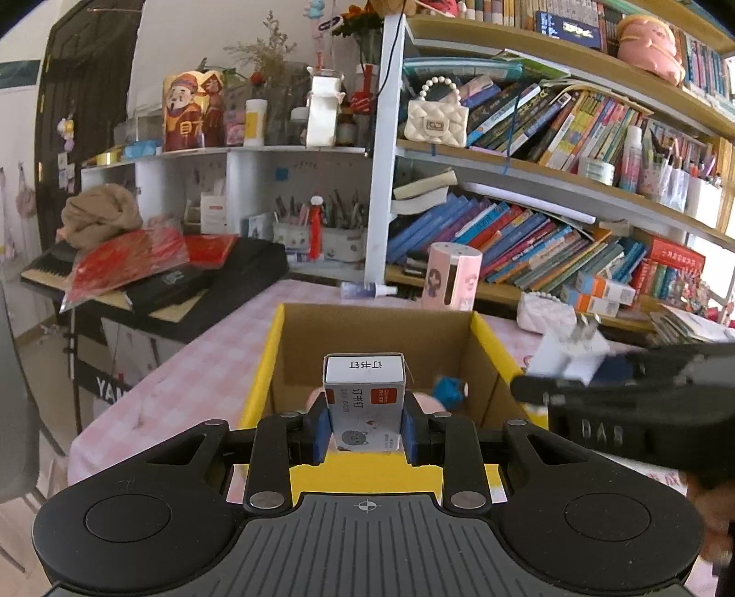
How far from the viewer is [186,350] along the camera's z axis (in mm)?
469

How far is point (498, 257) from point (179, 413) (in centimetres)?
68.0

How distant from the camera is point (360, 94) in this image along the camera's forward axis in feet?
2.182

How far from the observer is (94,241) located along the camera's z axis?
0.739 meters

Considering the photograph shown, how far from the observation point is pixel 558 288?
2.307ft

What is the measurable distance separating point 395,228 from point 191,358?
519 millimetres

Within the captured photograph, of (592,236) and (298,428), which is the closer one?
(298,428)

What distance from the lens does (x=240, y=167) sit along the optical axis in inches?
31.41

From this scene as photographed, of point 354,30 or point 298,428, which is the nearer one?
point 298,428

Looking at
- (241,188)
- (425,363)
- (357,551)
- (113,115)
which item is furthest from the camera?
(113,115)

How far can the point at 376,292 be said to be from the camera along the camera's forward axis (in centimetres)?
69.2

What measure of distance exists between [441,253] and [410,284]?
24.5 centimetres

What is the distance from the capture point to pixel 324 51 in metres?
0.701

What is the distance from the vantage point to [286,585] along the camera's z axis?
0.039m

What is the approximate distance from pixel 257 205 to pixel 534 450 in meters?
0.981

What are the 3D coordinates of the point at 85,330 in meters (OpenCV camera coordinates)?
(-1.147, 0.058, 1.033)

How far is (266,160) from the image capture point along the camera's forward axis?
35.61 inches

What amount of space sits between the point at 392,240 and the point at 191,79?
0.692 metres

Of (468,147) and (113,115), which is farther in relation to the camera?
(113,115)

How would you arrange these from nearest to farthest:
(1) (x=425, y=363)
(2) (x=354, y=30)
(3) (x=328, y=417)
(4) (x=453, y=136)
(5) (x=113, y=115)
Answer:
(3) (x=328, y=417), (1) (x=425, y=363), (4) (x=453, y=136), (2) (x=354, y=30), (5) (x=113, y=115)

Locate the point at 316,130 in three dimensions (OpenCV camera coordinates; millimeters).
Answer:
(-100, -349, 572)

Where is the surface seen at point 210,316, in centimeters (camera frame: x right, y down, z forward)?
(-28.4, -0.1, 56.7)

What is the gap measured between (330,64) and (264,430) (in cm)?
93.9
